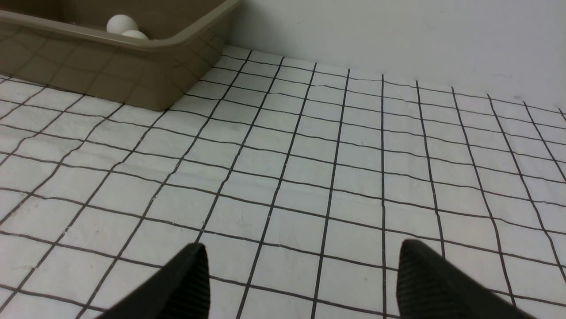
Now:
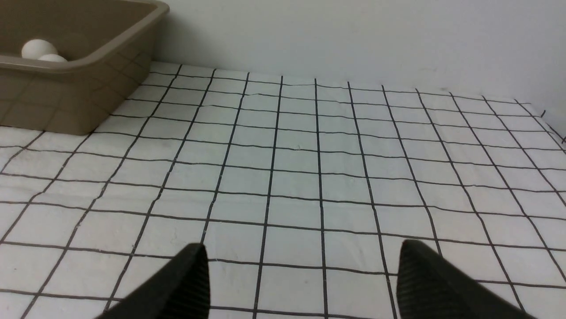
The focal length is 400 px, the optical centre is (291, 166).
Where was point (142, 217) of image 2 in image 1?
[212, 196]
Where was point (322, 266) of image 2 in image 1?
[382, 266]
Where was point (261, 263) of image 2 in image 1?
[322, 254]
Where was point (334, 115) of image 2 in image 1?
[400, 114]
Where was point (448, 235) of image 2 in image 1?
[513, 250]
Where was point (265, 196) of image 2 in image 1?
[328, 189]
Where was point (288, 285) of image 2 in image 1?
[348, 279]
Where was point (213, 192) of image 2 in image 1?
[278, 179]
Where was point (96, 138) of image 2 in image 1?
[171, 115]
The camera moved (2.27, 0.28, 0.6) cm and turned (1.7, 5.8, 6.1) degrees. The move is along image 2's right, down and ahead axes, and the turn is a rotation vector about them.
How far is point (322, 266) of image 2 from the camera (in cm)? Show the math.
In image 1: (382, 266)
Lens distortion: small
With the camera's turn undone = (382, 266) rotated by (-1.7, -5.8, -6.1) degrees = (351, 269)
Disparity in x = 351 - 322 = 29 px
Pixels from centre = 351 - 291 = 60 px
Depth = (focal length * move right - pixels from centre * move ahead) / disparity = (400 * 2.27 - 60 * 0.6) / 29 = (908 - 36) / 29 = 872 / 29 = 30.1 cm
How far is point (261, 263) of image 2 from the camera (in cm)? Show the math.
In image 1: (322, 254)
Lens distortion: small
With the camera's turn undone = (322, 254) rotated by (-1.7, -5.8, -6.1) degrees = (291, 264)
Disparity in x = 291 - 261 = 30 px
Pixels from centre = 291 - 291 = 0 px
Depth = (focal length * move right - pixels from centre * move ahead) / disparity = (400 * 2.27 - 0 * 0.6) / 30 = (908 - 0) / 30 = 908 / 30 = 30.3 cm
